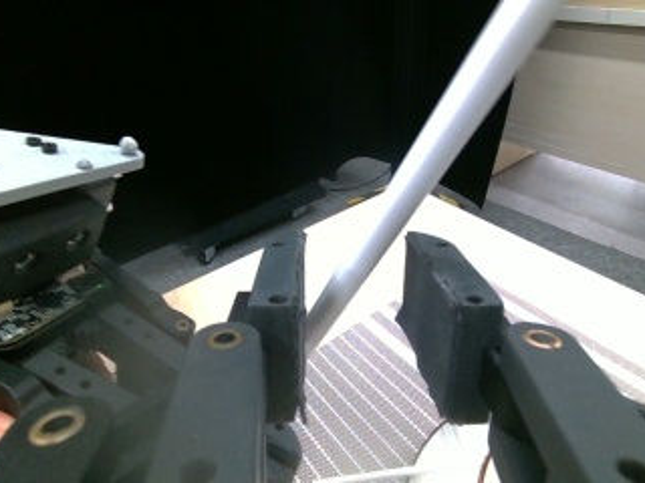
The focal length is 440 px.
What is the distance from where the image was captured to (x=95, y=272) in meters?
0.170

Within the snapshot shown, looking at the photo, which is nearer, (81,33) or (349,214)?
(349,214)

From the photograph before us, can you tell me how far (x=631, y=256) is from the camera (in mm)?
1457

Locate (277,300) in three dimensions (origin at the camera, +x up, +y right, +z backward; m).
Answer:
(-0.011, -0.008, -0.079)

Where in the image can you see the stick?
(436,151)

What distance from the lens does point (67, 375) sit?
0.455 feet

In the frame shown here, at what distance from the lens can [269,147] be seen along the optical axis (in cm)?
150.5

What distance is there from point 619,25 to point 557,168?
32.79 inches

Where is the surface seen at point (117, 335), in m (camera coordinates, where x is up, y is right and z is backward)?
(-0.035, -0.077, -0.163)

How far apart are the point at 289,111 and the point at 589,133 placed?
99.1cm

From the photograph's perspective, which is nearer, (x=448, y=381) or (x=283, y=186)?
(x=448, y=381)

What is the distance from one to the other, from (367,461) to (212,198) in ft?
4.205

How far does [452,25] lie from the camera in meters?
1.270

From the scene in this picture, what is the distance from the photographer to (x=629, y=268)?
1.410m

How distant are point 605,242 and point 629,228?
138 millimetres

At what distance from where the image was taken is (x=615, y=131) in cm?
136.4

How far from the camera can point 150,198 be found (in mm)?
1349

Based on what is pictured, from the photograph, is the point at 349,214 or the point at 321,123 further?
the point at 321,123
